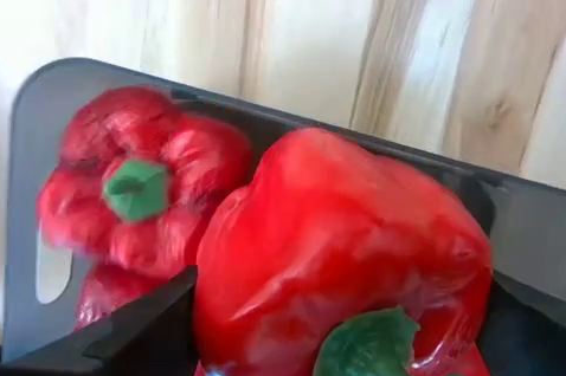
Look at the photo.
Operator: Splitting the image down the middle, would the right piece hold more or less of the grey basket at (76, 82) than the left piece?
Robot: less
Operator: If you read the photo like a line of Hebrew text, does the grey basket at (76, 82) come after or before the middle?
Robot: after
